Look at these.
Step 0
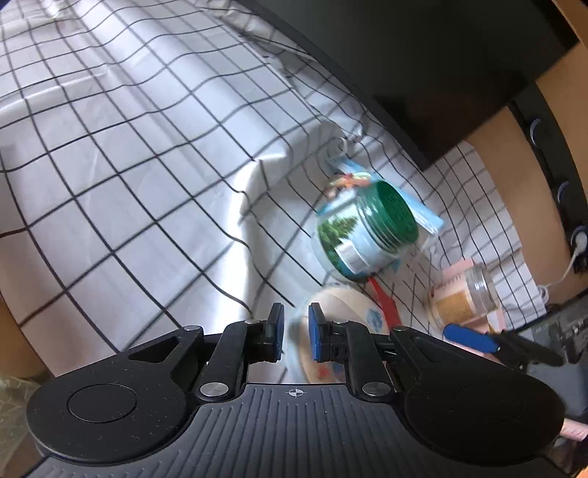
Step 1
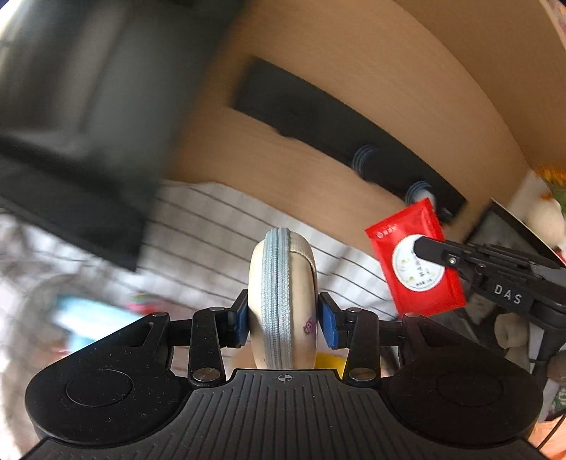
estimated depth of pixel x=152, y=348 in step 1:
6.6 cm
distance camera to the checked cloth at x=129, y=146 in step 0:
17.8 cm
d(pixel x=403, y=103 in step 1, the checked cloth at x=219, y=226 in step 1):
35.8 cm
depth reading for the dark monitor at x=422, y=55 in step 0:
28.3 cm
